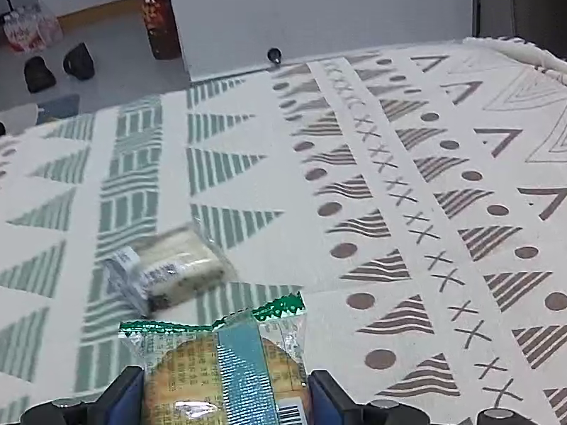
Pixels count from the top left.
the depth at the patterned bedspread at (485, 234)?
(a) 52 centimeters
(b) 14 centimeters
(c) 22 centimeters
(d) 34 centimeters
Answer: (d)
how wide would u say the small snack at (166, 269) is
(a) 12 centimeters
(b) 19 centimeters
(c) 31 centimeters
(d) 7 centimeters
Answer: (d)
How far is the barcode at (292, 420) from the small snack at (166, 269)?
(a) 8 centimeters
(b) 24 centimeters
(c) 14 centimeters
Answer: (b)
